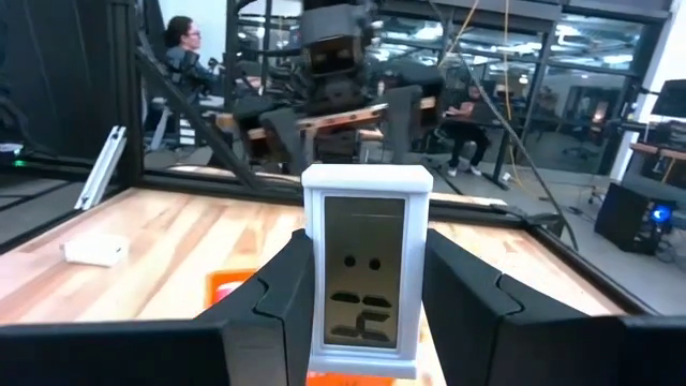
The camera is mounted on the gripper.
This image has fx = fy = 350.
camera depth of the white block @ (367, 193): 0.10 m
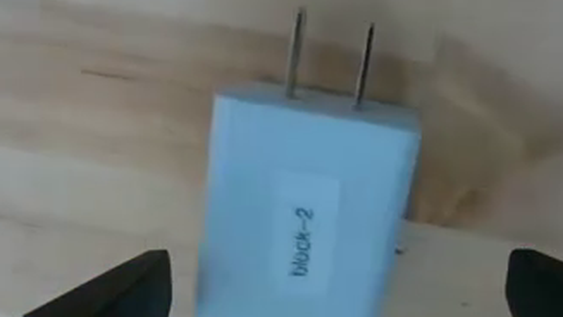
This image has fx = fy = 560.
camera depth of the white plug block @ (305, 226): 0.09 m
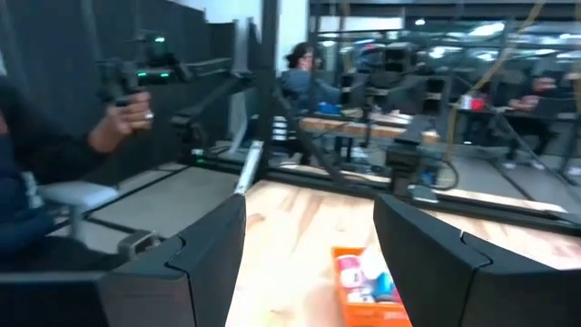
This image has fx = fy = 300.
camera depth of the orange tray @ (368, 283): 0.38 m
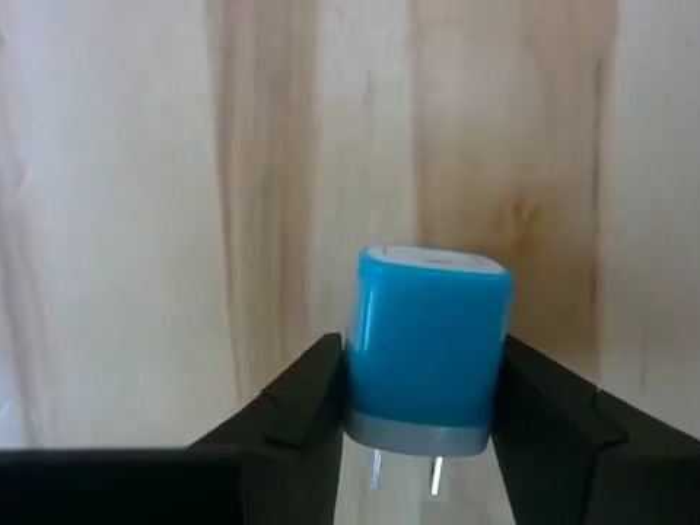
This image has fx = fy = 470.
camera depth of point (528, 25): 0.09 m
